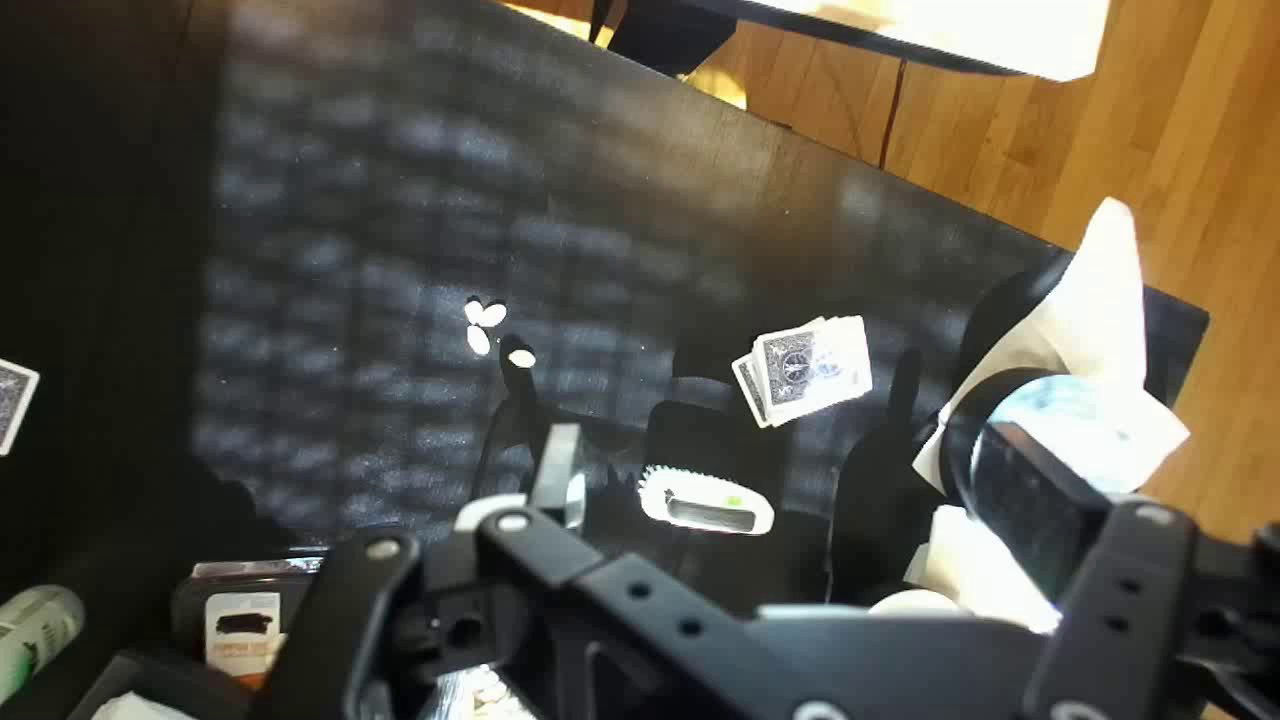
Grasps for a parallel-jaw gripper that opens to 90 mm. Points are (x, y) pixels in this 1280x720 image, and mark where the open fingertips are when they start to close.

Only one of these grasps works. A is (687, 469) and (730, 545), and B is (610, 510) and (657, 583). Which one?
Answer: A

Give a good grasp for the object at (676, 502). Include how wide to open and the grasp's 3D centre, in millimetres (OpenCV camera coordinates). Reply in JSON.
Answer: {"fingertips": [[720, 466], [720, 546]], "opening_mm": 66, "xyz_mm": [59, 111, 578]}

